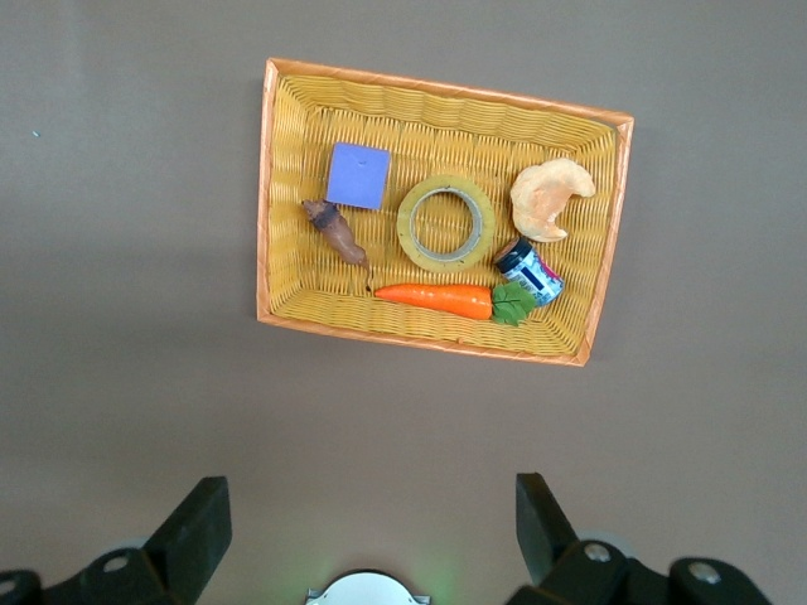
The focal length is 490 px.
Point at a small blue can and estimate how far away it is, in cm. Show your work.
Position in the image: (517, 259)
Endpoints: (506, 246), (552, 299)
Size in the image = √((552 − 506)² + (299 − 246)²) = 70 px
Physical size ≈ 8.2 cm
Depth = focal length × physical size ÷ size in the image = 490 × 8.2 ÷ 70 = 57.4 cm
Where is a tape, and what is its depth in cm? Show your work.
Position in the image: (467, 189)
Endpoints: (397, 223), (494, 223)
Size in the image = 494 − 397 = 97 px
Physical size ≈ 11.0 cm
Depth = focal length × physical size ÷ size in the image = 490 × 11.0 ÷ 97 = 55.6 cm
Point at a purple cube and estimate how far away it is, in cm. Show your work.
Position in the image: (357, 177)
Endpoints: (353, 206), (363, 146)
Size in the image = √((363 − 353)² + (206 − 146)²) = 61 px
Physical size ≈ 6.4 cm
Depth = focal length × physical size ÷ size in the image = 490 × 6.4 ÷ 61 = 51.4 cm
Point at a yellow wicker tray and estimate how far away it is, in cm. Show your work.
Position in the image: (438, 129)
Endpoints: (259, 190), (615, 243)
Size in the image = √((615 − 259)² + (243 − 190)²) = 360 px
Physical size ≈ 39.4 cm
Depth = focal length × physical size ÷ size in the image = 490 × 39.4 ÷ 360 = 53.6 cm
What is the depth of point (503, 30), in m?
0.553
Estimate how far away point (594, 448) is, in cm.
66.6
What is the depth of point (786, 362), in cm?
64.2
